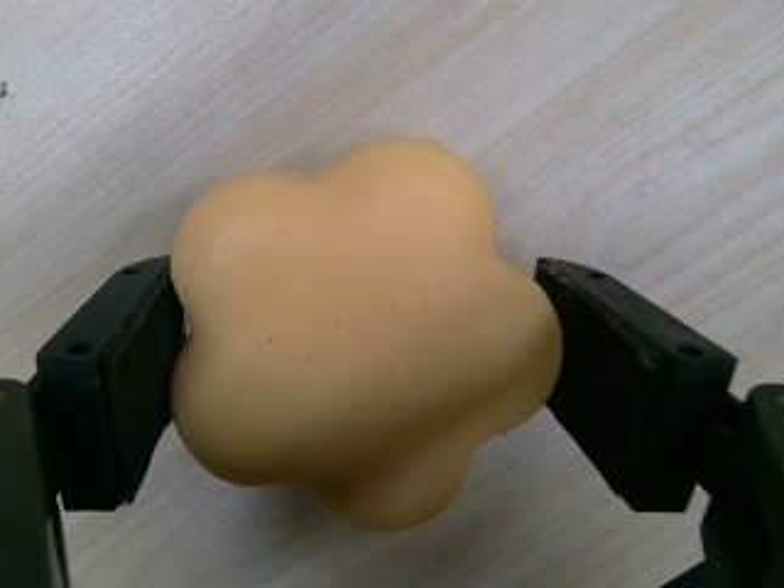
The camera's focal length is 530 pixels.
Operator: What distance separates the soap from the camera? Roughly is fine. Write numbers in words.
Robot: three inches
